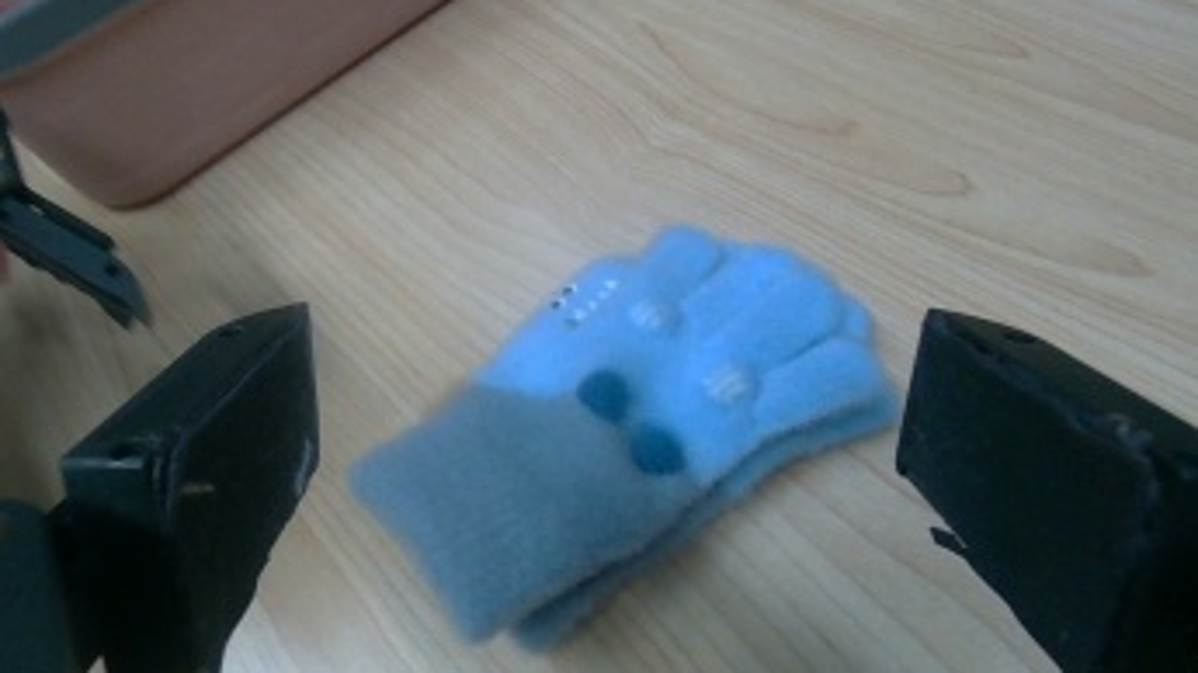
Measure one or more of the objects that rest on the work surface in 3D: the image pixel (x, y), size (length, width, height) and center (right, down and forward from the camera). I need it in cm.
- blue glove: [664, 383]; [13.5, 7.5, 2.6]; [0.6, 1.8, 20.3] cm

